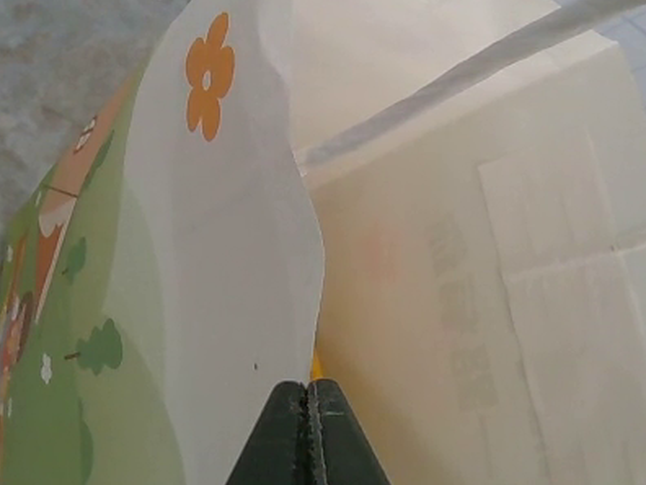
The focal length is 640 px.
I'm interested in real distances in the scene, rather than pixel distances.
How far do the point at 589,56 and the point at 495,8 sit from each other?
0.035 meters

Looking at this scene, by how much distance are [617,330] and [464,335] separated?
0.052 metres

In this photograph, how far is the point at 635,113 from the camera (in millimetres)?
179

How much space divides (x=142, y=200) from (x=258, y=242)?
0.170ft

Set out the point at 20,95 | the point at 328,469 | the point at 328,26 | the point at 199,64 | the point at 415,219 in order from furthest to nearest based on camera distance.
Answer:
the point at 20,95 > the point at 415,219 > the point at 328,26 > the point at 199,64 > the point at 328,469

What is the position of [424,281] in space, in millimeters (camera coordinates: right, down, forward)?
(36, 14, 233)

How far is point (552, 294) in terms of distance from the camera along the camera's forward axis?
0.195m

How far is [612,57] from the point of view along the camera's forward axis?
179 mm

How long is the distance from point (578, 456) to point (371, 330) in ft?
0.289

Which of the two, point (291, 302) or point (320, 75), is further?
point (320, 75)

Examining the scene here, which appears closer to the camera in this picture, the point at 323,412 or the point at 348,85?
the point at 323,412

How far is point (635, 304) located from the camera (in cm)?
17.9

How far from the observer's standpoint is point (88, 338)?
0.559ft

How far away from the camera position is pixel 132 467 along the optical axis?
0.144m

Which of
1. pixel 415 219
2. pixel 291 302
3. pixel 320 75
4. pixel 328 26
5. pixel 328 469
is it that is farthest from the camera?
pixel 415 219

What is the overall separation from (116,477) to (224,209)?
7.4 cm

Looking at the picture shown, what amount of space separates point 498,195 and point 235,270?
4.69 inches

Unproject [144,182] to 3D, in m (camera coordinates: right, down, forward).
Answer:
(-0.043, -0.014, 0.150)

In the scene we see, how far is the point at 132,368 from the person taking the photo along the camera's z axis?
0.147 m

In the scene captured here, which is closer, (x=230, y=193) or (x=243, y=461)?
(x=243, y=461)

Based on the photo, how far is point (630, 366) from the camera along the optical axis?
178 mm

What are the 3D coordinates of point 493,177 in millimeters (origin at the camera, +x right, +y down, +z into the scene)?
(55, -21, 209)

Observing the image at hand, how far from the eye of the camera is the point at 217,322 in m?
0.120
